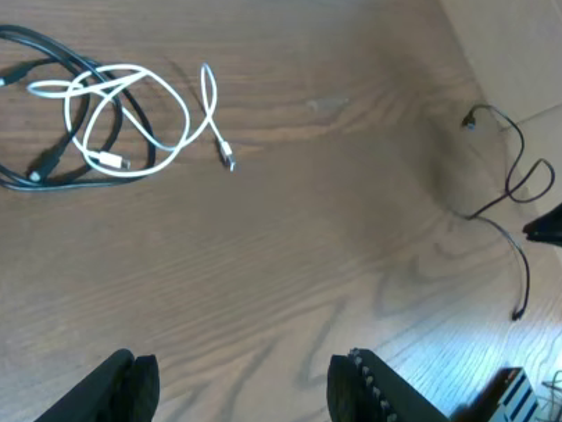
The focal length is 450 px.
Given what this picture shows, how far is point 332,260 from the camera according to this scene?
0.499 meters

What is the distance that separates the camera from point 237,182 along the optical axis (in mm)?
445

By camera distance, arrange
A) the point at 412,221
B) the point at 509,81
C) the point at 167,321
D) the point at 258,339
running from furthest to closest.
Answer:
the point at 509,81, the point at 412,221, the point at 258,339, the point at 167,321

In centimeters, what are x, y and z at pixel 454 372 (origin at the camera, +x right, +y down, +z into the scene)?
(21.6, 20.3, 58.0)

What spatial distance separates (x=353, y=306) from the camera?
498 millimetres

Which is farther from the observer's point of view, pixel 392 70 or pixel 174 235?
pixel 392 70

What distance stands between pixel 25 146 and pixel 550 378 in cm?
80.8

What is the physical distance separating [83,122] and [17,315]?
0.523 ft

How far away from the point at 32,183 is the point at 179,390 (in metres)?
0.191

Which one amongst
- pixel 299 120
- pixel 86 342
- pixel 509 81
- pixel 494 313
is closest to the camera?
pixel 86 342

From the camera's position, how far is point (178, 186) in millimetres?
398

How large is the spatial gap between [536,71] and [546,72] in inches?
0.64

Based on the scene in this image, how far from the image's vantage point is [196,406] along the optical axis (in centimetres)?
34.6

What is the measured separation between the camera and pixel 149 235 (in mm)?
365

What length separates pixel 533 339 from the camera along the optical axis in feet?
2.447

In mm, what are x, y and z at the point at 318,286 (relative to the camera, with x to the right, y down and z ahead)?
(38, 79, 473)

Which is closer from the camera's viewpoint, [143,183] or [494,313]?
[143,183]

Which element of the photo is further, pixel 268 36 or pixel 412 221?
pixel 412 221

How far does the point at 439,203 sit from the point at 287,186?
29.9 cm

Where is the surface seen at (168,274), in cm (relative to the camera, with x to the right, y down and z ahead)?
(-9.3, 5.2, 36.6)

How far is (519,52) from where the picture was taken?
0.888 metres

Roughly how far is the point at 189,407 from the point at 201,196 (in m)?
0.180

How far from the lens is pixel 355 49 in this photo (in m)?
0.670
